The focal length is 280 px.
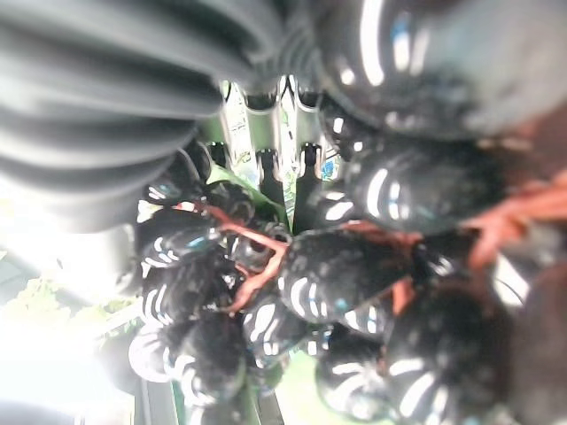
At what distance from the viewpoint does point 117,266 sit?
72mm

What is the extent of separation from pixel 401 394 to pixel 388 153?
0.141 feet

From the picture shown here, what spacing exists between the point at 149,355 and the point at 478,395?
3.03 inches

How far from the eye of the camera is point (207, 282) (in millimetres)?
83

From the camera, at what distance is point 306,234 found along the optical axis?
0.065 meters

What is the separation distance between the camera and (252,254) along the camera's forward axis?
0.274 ft

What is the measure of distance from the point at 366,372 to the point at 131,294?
65 mm

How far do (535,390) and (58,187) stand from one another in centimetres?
8.7

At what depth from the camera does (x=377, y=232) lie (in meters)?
0.061

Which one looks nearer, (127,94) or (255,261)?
(127,94)

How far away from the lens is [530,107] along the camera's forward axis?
4.6cm

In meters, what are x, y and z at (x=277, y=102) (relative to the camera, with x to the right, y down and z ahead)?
(0.003, -0.043, 0.098)

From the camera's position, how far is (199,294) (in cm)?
8.2

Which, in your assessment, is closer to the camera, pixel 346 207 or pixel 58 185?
pixel 58 185

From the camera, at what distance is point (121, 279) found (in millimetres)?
75

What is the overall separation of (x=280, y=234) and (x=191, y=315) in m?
0.035

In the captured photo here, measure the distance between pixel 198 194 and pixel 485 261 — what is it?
7.4 cm

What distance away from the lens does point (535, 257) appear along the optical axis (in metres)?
0.049

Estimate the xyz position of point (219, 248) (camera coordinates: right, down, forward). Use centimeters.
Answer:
(-1.5, 0.7, 8.4)

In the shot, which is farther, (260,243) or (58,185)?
(260,243)

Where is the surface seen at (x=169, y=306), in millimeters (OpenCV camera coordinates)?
(-28, 23, 79)
